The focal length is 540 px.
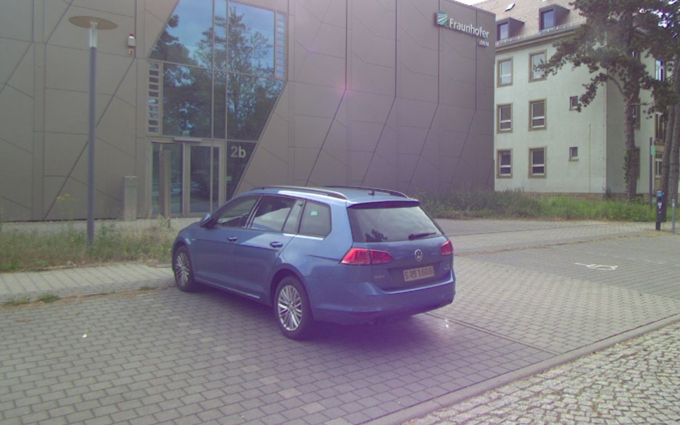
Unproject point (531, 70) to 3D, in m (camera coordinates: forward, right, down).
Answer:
(38.89, 14.28, -10.15)

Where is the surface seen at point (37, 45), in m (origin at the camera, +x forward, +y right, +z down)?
(15.41, -8.53, -4.57)

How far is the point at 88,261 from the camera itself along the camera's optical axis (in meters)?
9.48

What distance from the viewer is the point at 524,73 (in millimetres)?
39430

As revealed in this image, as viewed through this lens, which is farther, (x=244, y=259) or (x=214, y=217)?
(x=214, y=217)

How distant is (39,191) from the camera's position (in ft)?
51.5

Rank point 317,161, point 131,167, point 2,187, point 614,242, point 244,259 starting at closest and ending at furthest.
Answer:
point 244,259 < point 614,242 < point 2,187 < point 131,167 < point 317,161

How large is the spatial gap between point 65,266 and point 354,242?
240 inches

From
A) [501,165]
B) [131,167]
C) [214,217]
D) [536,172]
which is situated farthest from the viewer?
[501,165]

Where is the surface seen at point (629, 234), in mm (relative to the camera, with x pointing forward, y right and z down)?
(15881, 8762, 632)

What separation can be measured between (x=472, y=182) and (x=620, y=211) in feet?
22.6

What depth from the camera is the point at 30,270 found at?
8.65m

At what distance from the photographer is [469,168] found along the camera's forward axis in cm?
2631

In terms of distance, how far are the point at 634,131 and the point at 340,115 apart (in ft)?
63.5

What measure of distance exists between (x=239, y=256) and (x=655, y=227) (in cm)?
1680

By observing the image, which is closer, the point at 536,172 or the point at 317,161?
the point at 317,161

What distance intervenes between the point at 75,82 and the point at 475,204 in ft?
49.1

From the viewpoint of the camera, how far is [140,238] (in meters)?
10.4

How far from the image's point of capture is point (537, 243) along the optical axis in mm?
13069

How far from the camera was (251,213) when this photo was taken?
6.45 metres

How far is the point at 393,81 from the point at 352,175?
4.62 m

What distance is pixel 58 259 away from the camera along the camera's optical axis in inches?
366

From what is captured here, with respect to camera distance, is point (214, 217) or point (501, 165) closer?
point (214, 217)
